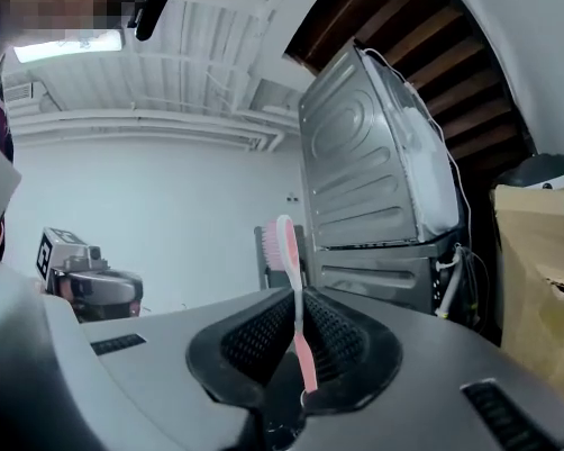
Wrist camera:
Q1. Is a pink toothbrush visible? Return a boolean.
A1. True

Q2. How far does pixel (203, 102) lie from the point of view of this shot? Report lengths in centimeters. No need to be exact. Just the number.
A2. 172

